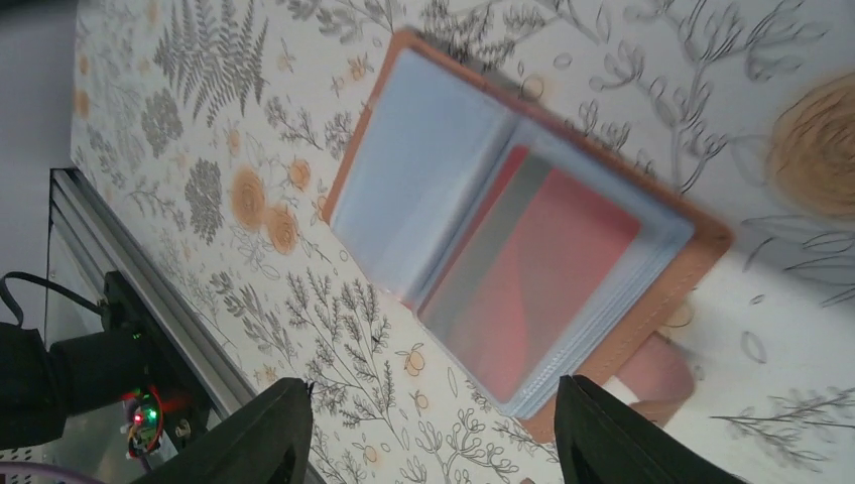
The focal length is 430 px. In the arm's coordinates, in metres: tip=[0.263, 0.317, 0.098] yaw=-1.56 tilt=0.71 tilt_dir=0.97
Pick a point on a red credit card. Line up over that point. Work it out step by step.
Red credit card: pixel (550, 266)
Going straight down, the gripper lands at: (560, 329)
Error right in the picture ≈ -0.004 m
Error up in the picture ≈ 0.022 m
Picture right, in the arm's axes = (cos(yaw), sin(yaw)) = (cos(-1.56), sin(-1.56)) = (0.011, -1.000)
Picture up, in the arm's axes = (-sin(yaw), cos(yaw)) = (1.000, 0.011)
Move = error right × picture right + error up × picture up = -0.004 × (0.011, -1.000) + 0.022 × (1.000, 0.011) = (0.022, 0.004) m
Target = tip + move = (0.263, 0.317) + (0.022, 0.004) = (0.285, 0.321) m
Distance to move = √(0.022² + 0.004²) = 0.022 m
Lined up already (within 0.02 m)? 0.022 ≥ 0.02, so no
